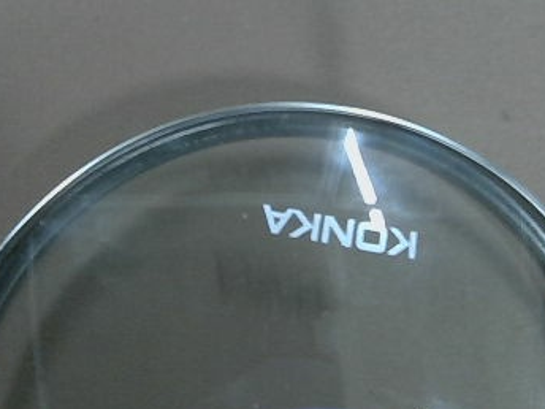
Distance between the surface at [453, 349] and the surface at [445, 45] please 0.079 metres.
Can you estimate how far the surface at [92, 382] is from the surface at [195, 249]? 0.042 metres.
In this picture, how far from the camera is the surface at [453, 349]? 0.193 metres.
In this picture, how far from the camera is the surface at [92, 382]? 0.188 metres.
At what distance from the camera does the surface at [537, 322] appear? 0.193 metres.
Checking: how far is the surface at [137, 328] from my camera right now? 0.188 metres.
